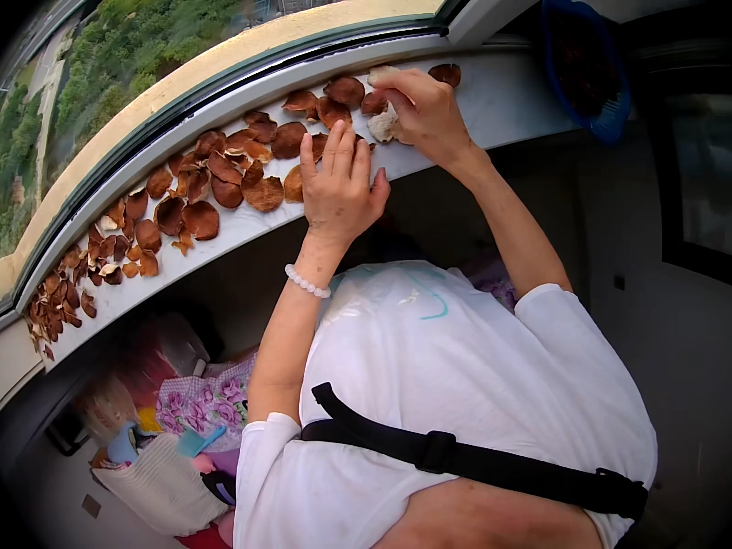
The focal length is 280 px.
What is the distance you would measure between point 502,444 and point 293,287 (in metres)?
0.27

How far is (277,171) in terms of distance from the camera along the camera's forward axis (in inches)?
12.37

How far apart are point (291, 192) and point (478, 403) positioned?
0.29m

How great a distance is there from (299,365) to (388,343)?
0.390ft

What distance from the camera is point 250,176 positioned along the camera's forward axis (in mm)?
296

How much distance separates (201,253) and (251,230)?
0.08 metres

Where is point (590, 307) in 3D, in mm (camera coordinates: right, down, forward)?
(1642, 245, 1560)

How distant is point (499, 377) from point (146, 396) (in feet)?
3.93

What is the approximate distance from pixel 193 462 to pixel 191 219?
1.06 meters

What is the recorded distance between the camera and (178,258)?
0.32m

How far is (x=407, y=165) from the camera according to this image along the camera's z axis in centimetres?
33.8

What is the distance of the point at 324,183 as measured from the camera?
0.28 meters

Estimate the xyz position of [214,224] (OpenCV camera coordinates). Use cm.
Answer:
(-19.3, -6.3, 31.4)

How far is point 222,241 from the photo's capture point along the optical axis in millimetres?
325

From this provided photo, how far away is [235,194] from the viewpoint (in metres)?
0.30

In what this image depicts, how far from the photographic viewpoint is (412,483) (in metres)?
0.13

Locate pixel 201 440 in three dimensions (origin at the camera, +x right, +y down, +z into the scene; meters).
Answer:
(-0.620, 0.611, 0.770)

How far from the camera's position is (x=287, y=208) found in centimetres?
32.9
